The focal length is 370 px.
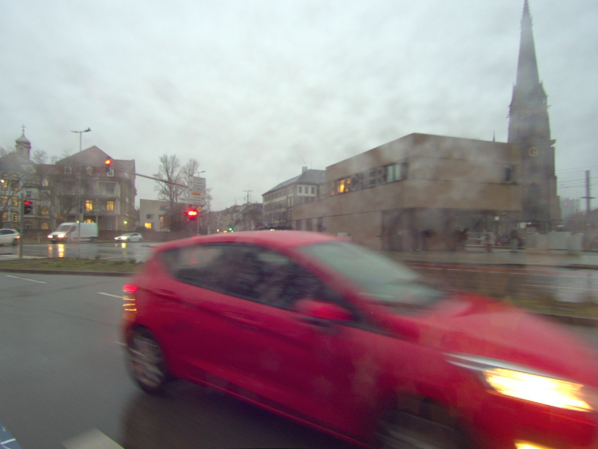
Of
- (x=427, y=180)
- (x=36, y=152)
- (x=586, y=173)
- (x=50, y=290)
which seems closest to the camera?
(x=50, y=290)

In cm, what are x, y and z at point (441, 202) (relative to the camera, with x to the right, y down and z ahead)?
(920, -141, 2487)

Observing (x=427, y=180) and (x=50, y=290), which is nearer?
(x=50, y=290)

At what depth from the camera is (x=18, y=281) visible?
10344mm

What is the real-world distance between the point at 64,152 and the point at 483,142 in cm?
7878

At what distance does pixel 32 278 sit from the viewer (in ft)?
36.2

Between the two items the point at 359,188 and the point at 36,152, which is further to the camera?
the point at 36,152

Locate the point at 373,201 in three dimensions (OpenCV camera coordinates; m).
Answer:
(5.55, -1.69, 28.53)

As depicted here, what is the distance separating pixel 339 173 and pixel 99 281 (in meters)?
25.7

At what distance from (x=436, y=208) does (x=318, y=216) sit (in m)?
14.7

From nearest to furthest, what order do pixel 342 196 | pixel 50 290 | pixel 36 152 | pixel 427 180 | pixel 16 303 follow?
pixel 16 303
pixel 50 290
pixel 427 180
pixel 342 196
pixel 36 152

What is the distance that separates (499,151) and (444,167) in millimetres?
4961

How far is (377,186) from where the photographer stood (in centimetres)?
2801

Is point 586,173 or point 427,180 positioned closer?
point 427,180

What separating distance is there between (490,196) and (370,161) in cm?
844

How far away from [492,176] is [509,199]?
215cm

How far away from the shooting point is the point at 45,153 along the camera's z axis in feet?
249

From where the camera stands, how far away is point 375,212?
28345 millimetres

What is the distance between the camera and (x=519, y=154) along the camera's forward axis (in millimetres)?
27523

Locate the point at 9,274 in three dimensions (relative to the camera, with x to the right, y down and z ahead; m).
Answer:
(-9.89, 1.66, 12.10)

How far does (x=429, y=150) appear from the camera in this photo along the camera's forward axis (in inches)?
975

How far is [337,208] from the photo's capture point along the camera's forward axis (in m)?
33.9

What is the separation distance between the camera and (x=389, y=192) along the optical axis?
26.7 m
